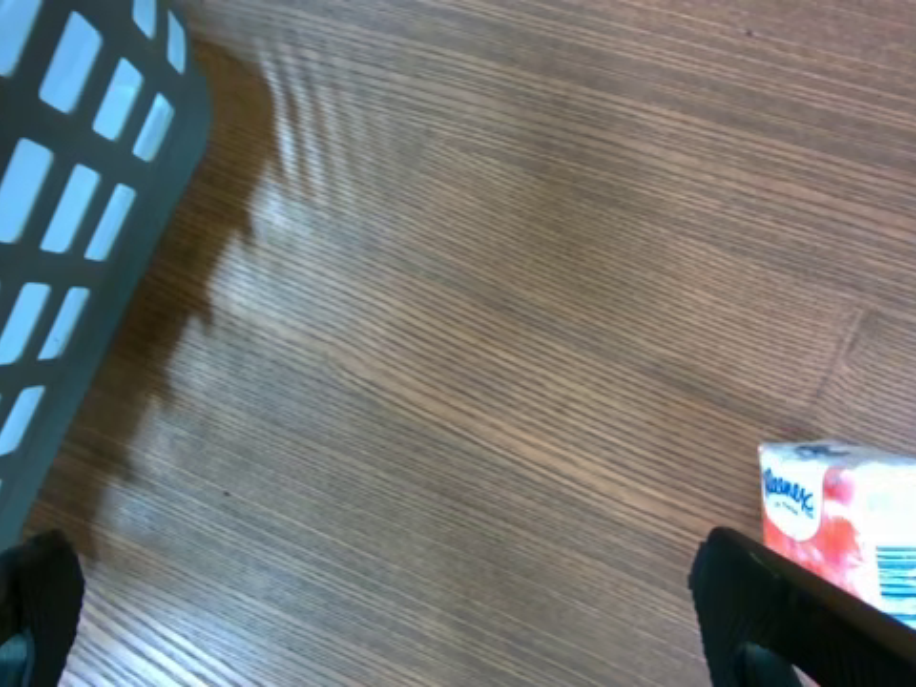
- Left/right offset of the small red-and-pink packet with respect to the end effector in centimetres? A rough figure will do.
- 13 cm right
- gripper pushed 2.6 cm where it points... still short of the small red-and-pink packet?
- yes
